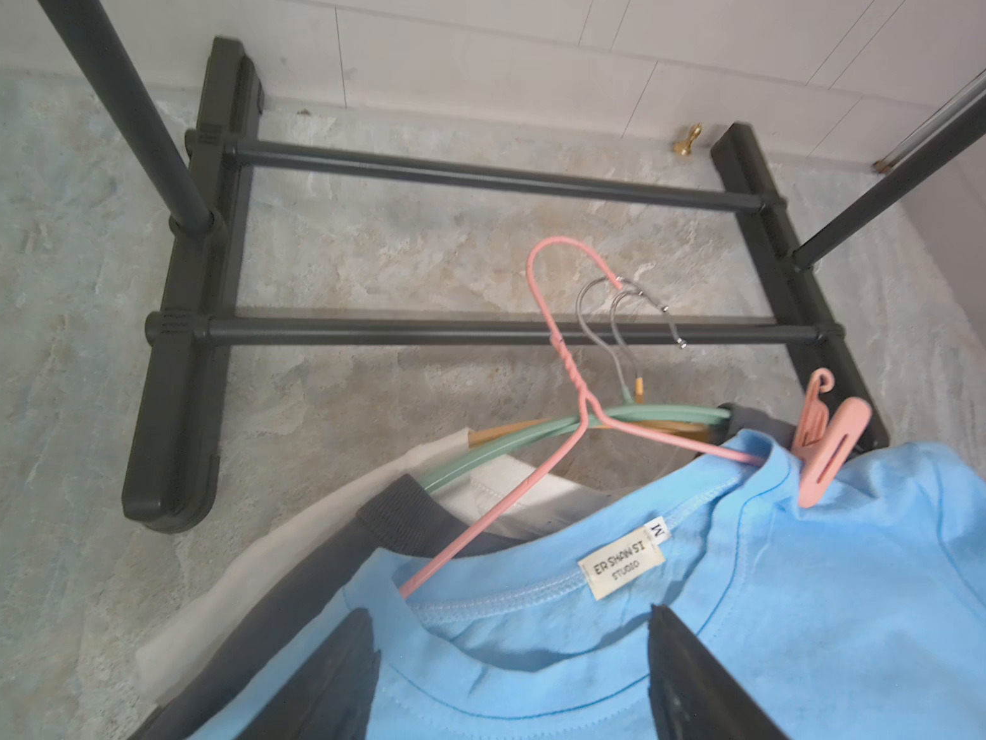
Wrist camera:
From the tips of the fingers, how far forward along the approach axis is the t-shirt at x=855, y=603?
7.3cm
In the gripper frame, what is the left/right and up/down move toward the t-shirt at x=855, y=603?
right 16.2cm, down 9.3cm
